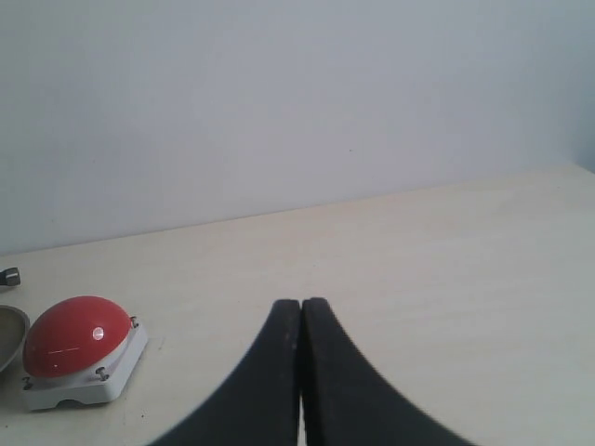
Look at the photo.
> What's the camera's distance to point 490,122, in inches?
Close to 26.0 in.
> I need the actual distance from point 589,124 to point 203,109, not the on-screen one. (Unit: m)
Approximately 0.556 m.
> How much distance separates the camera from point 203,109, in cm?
Estimated at 64.0 cm.
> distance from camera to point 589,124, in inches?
26.4 in from the camera.
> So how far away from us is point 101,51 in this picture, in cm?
Depth: 60.4 cm.
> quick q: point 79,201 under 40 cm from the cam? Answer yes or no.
no
